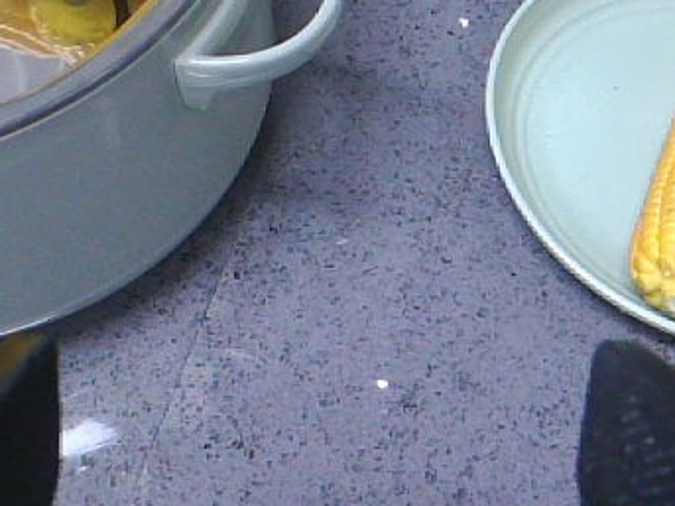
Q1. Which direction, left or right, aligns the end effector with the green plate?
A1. Confirmed: right.

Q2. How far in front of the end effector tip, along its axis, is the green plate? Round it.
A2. 0.32 meters ahead.

